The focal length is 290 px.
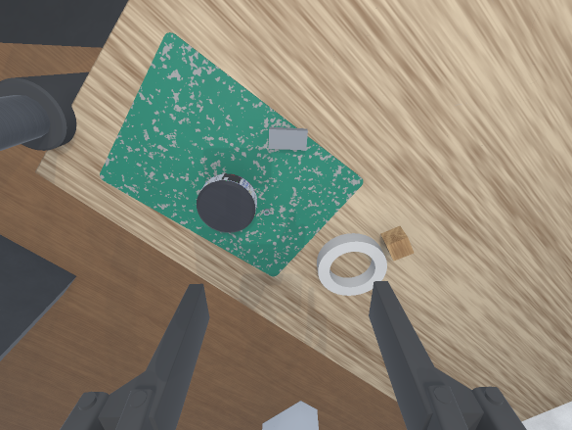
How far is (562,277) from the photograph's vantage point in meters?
0.519

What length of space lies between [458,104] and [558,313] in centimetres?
49.4

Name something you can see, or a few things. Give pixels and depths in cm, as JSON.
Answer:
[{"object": "can", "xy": [227, 203], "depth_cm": 40.3}, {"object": "cube", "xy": [397, 243], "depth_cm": 44.2}, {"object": "block", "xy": [287, 138], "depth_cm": 38.0}]

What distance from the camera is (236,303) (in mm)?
1476

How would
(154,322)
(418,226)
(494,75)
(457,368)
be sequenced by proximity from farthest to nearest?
(154,322) → (457,368) → (418,226) → (494,75)

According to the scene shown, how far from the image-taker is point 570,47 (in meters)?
0.342

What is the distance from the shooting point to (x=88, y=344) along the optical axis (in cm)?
163.2

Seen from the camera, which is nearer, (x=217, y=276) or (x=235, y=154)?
(x=235, y=154)

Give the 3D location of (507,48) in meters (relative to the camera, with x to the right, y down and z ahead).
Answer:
(0.269, -0.203, 0.342)

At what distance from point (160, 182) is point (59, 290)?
1.260 m

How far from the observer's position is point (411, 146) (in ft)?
1.318

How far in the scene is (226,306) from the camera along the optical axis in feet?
4.875

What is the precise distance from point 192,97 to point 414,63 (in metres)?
0.284

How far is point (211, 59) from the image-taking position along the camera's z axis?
0.348 metres

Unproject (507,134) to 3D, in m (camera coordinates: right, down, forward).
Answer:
(0.307, -0.112, 0.394)

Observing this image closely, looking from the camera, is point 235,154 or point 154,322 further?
point 154,322

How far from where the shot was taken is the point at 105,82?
1.185 feet

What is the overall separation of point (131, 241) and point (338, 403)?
1651 millimetres
